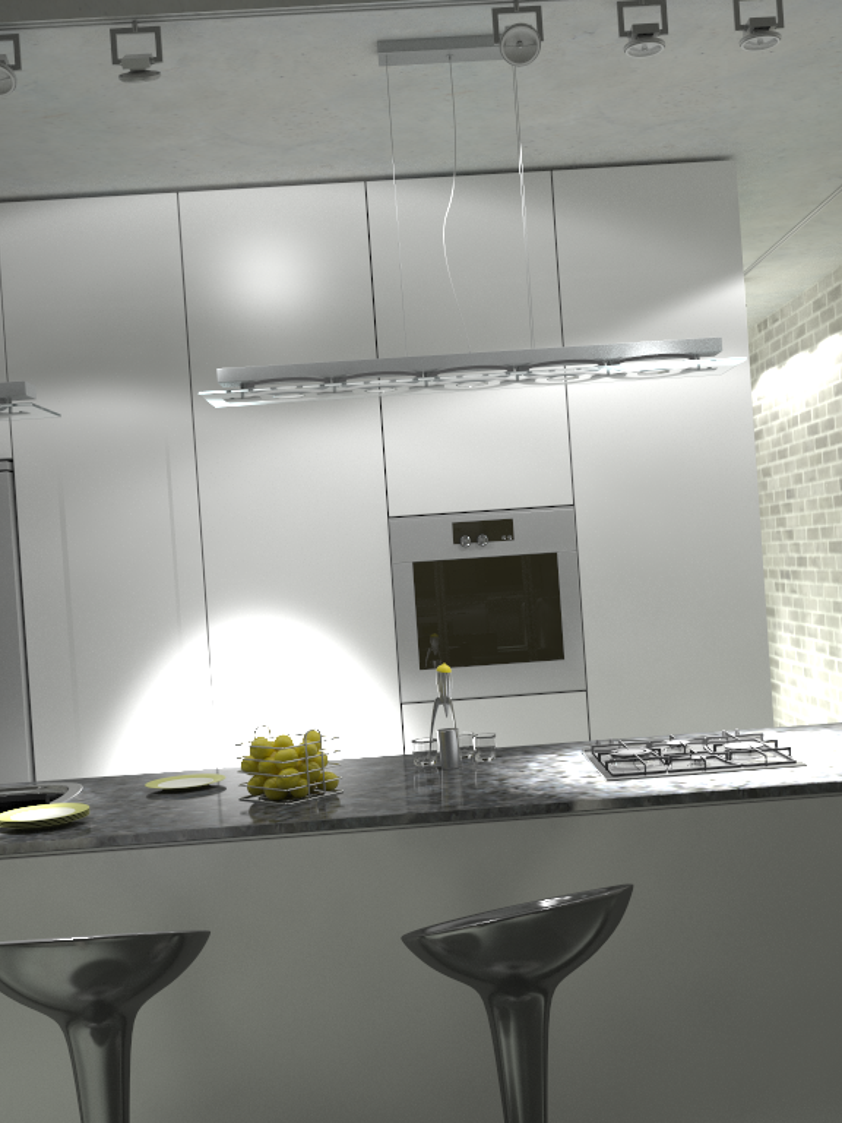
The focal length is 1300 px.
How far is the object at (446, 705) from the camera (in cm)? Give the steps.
Opposite edges: (445, 663), (444, 769)
Actual size ~ 28.9 cm
Apparent size = sqrt((445 - 444)**2 + (769 - 663)**2) = 106 px
Depth = focal length * actual size / apparent size = 1300 * 28.9 / 106 = 354.4 cm
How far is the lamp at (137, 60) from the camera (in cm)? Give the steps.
Opposite edges: (133, 21), (133, 82)
Actual size ~ 15.9 cm
Apparent size = 82 - 21 = 61 px
Depth = focal length * actual size / apparent size = 1300 * 15.9 / 61 = 338.9 cm
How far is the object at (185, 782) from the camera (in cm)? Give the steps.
Opposite edges: (147, 788), (223, 777)
Actual size ~ 21.2 cm
Apparent size = sqrt((223 - 147)**2 + (788 - 777)**2) = 77 px
Depth = focal length * actual size / apparent size = 1300 * 21.2 / 77 = 357.9 cm
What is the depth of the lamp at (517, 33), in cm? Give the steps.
Opposite edges: (518, 0), (518, 67)
Actual size ~ 17.5 cm
Apparent size = 67 - 0 = 67 px
Depth = focal length * actual size / apparent size = 1300 * 17.5 / 67 = 339.6 cm
